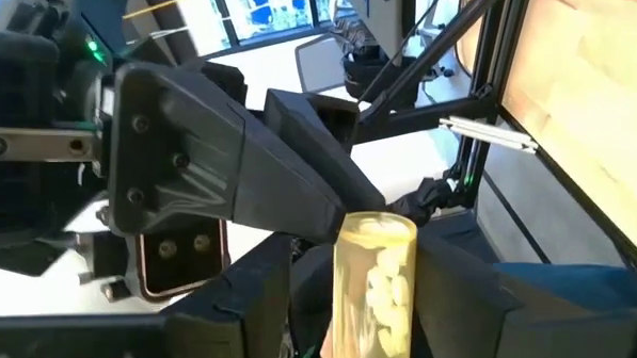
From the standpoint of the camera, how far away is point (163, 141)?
0.120 meters

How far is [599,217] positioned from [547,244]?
1.714 meters

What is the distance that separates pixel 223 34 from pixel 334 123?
3504 millimetres

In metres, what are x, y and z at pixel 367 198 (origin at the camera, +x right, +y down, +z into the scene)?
(0.016, 0.006, 0.110)

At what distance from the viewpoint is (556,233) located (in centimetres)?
175.7

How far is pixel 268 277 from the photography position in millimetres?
74

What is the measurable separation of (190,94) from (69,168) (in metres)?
0.063

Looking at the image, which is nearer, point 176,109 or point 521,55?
point 176,109

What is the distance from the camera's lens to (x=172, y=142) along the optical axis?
121 mm

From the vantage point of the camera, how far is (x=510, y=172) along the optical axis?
2055mm

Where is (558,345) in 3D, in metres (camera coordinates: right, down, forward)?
(0.033, 0.023, 0.047)

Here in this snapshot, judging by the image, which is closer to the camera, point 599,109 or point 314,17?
point 599,109

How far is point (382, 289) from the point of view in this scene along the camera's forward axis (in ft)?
0.307

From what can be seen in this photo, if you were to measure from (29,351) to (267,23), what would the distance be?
3639mm

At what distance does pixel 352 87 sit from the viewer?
90.41 inches

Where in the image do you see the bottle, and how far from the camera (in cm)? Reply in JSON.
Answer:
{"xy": [377, 289], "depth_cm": 9.4}

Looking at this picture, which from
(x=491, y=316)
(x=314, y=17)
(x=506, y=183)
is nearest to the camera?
(x=491, y=316)

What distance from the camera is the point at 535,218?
1916 mm
